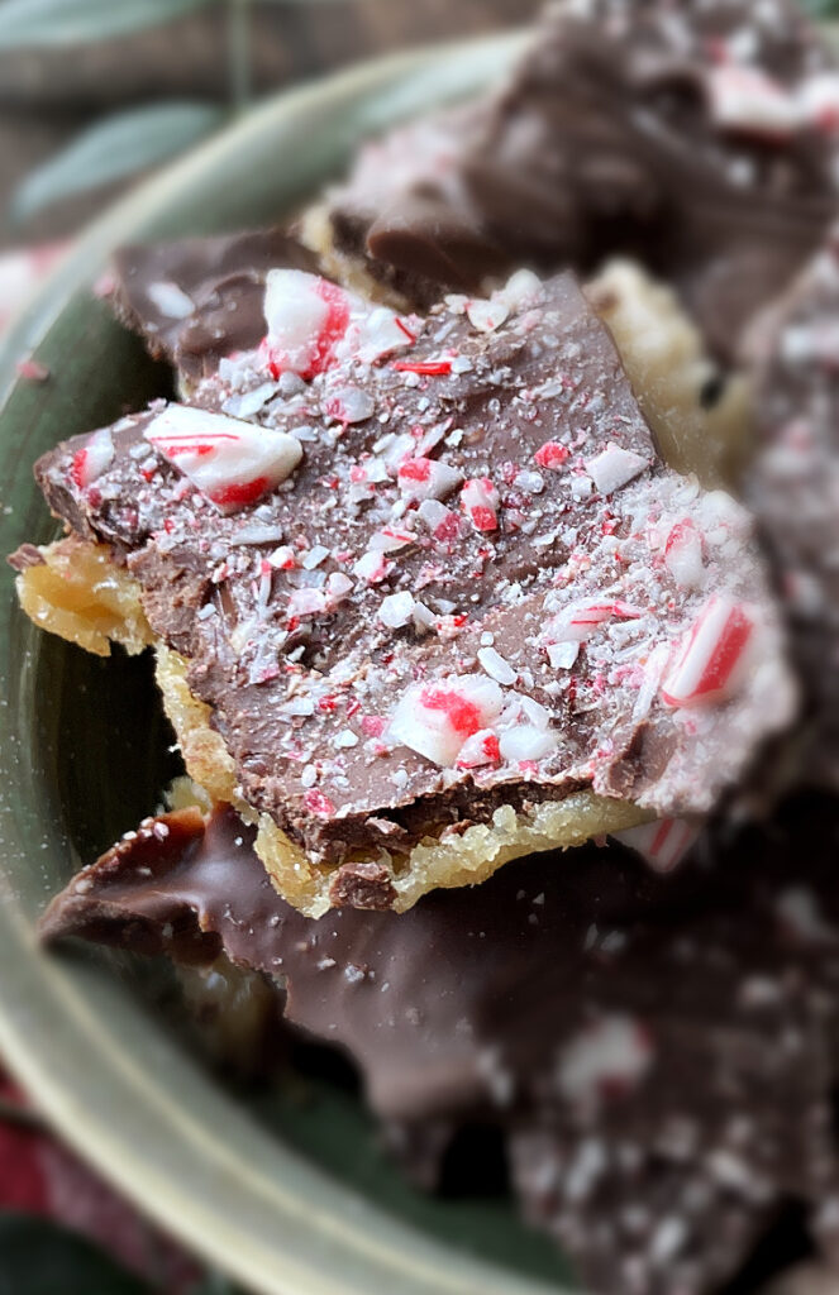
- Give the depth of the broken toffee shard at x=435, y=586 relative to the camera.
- 15.5 cm
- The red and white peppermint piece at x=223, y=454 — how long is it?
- 1.3 cm
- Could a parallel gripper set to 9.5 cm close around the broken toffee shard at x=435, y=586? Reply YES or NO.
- YES
